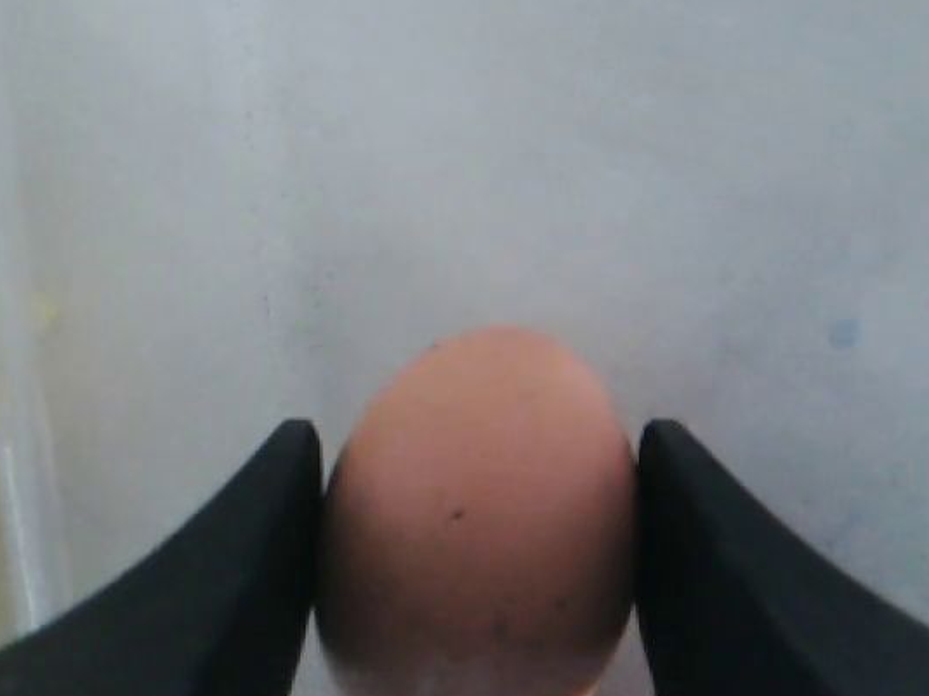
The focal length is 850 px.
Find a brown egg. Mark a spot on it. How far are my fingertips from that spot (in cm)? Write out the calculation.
Where the fingertips would meet: pixel (482, 482), depth ≈ 12.0 cm
Brown egg: pixel (480, 512), depth ≈ 9.9 cm
Ahead = object depth − fingertip depth = 9.9 − 12.0 = -2.1 cm
Right of the fingertips ≈ 0.0 cm
Down from the fingertips ≈ -0.2 cm
Distance = √(ahead² + right² + down²) = √((-2.1)² + 0.0² + (-0.2)²) = 2.1 cm
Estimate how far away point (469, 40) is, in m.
0.16
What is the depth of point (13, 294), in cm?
18.7
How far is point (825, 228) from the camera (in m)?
0.14
